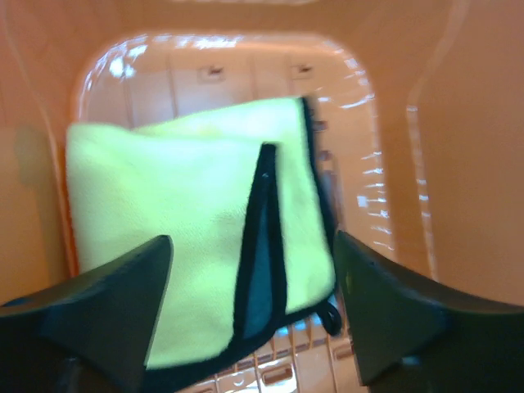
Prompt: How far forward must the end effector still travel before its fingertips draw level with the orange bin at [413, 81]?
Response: Something like 13.9cm.

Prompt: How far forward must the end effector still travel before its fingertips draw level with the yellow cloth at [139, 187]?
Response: Something like 4.8cm.

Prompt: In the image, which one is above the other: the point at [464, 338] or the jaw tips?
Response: The jaw tips appear above the point at [464, 338] in the image.

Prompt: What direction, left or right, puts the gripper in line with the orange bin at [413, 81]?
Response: I'm going with right.

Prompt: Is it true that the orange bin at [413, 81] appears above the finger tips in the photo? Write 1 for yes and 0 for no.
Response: 1.

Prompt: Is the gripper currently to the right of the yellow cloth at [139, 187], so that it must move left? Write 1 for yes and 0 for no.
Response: 1

